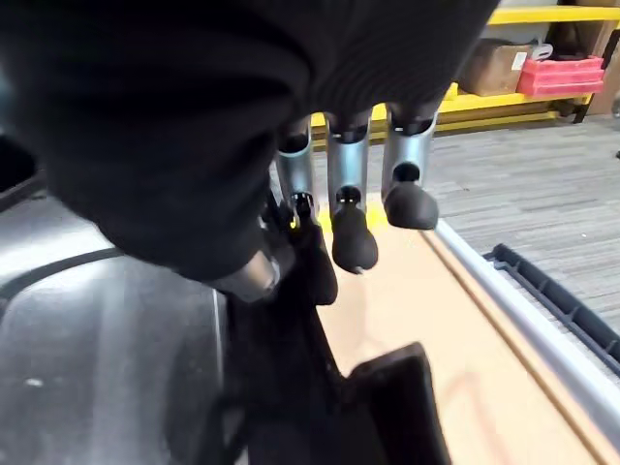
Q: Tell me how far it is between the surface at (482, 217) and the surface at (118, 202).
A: Roughly 123.5 cm.
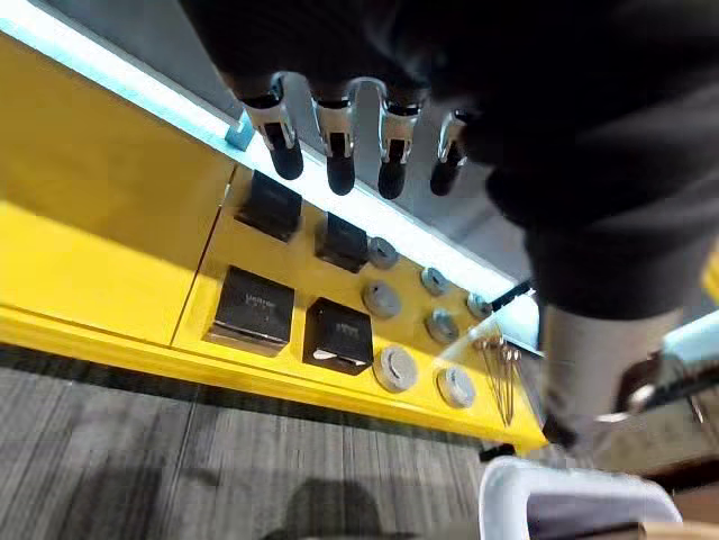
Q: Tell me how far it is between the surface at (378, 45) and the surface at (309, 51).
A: Roughly 1.7 cm.
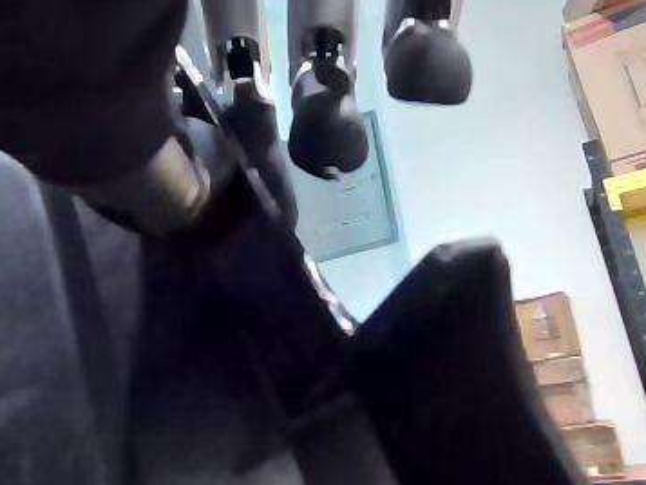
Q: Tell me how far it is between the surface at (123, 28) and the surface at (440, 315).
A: Roughly 5.7 cm.
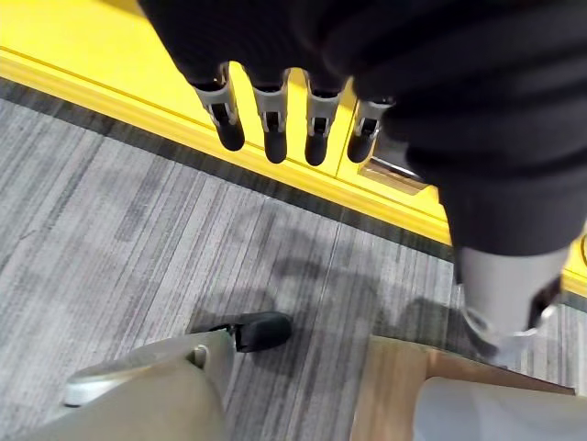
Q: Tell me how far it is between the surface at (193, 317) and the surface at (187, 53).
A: Roughly 55.0 cm.
